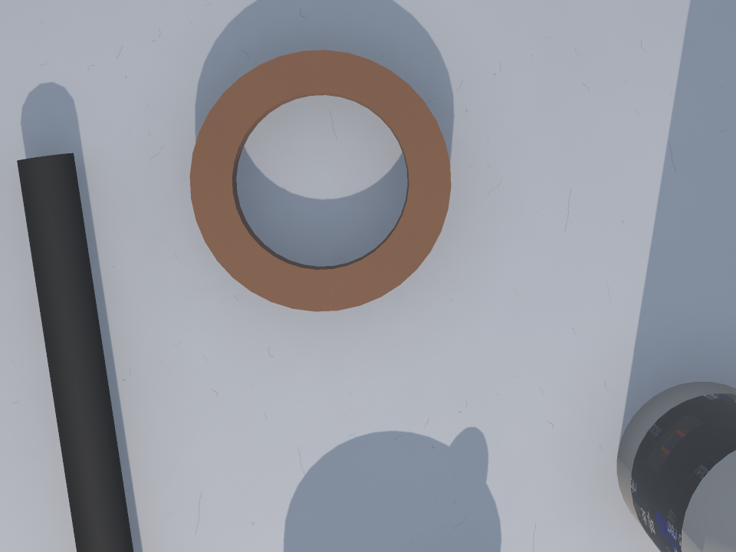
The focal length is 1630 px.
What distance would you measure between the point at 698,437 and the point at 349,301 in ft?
0.537

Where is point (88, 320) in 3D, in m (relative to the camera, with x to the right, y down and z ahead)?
(-0.121, 0.019, 0.706)

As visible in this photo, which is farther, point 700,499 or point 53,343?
point 53,343

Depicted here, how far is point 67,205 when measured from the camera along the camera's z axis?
2.299 ft

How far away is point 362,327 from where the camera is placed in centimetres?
72.7

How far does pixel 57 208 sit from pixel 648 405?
0.273 meters

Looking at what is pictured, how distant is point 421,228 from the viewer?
2.297 feet

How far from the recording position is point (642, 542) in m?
0.733

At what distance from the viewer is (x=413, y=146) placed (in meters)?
0.698

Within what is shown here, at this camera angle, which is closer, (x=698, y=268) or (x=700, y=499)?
(x=700, y=499)

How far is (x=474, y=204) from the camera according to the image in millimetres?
724

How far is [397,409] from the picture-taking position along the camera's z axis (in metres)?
0.729

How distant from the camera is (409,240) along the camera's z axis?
70.1cm

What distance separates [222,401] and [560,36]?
0.725 feet

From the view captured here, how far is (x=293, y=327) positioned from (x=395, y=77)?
12.1 cm

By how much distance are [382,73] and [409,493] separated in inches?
7.40

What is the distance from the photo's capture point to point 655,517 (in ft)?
2.079

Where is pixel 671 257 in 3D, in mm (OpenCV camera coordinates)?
(135, -8, 725)

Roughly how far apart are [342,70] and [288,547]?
21.5cm

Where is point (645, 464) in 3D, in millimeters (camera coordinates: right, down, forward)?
(114, 77, 666)
